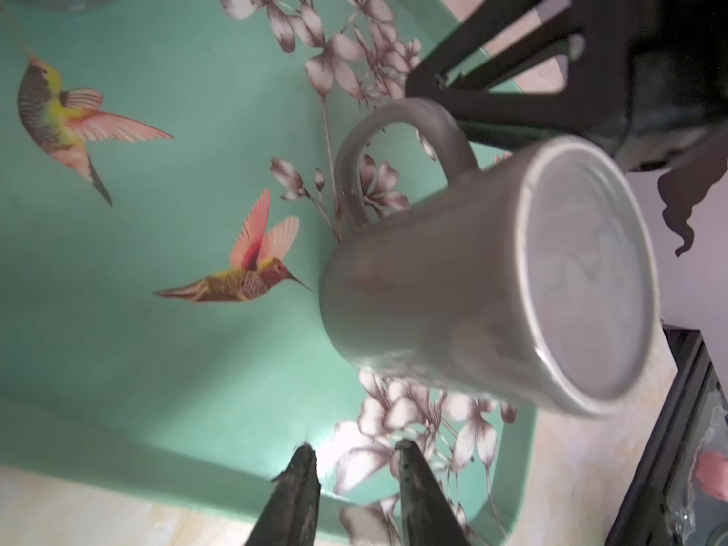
jaw alignment to the mug (inches): right: 1.4, up: 1.8
measured fingertip distance to the green flowered tray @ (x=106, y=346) (inches): 4.3
fingertips to the mug along approach axis (inches): 0.5
